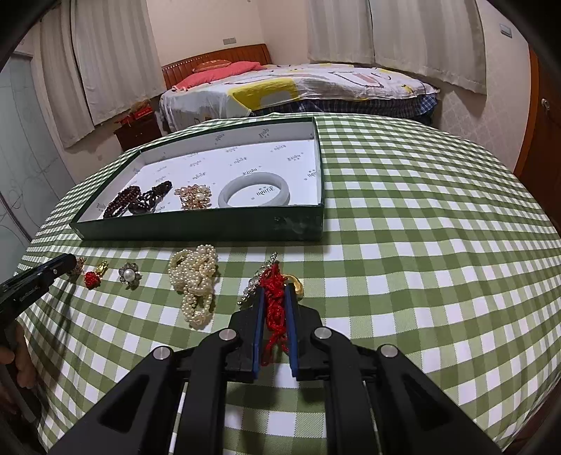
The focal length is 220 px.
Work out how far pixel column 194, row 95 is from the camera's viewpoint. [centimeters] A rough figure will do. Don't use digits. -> Seventy-one centimetres
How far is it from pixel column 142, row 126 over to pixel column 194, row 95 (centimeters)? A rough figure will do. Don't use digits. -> One hundred thirty-eight centimetres
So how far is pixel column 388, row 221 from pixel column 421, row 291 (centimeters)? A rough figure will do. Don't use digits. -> Seven centimetres
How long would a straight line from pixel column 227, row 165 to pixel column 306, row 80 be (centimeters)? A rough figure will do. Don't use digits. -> Fifty-two centimetres
